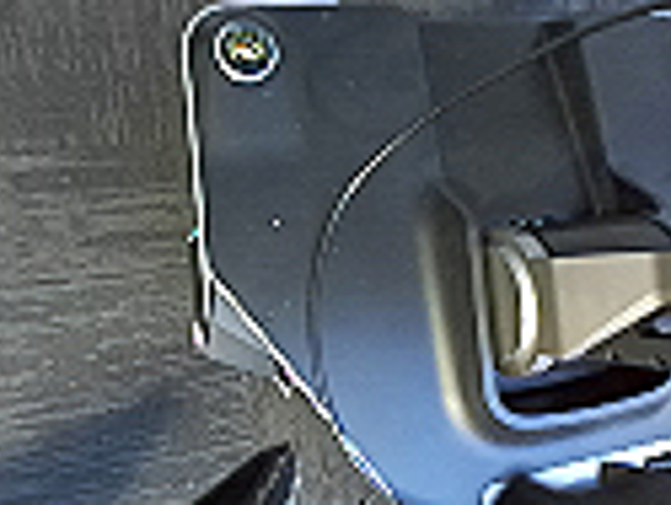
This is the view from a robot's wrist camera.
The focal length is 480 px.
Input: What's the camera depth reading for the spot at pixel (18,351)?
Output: Measured from the camera, the spot at pixel (18,351) is 629 millimeters away.
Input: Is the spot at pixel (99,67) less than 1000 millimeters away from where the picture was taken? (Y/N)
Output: Y.
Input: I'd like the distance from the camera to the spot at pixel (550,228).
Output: The distance from the camera to the spot at pixel (550,228) is 402 millimeters.
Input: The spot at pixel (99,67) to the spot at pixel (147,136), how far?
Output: Between the spot at pixel (99,67) and the spot at pixel (147,136), the distance is 110 millimeters.
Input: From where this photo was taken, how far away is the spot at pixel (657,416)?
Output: The range from the camera to the spot at pixel (657,416) is 458 millimeters.
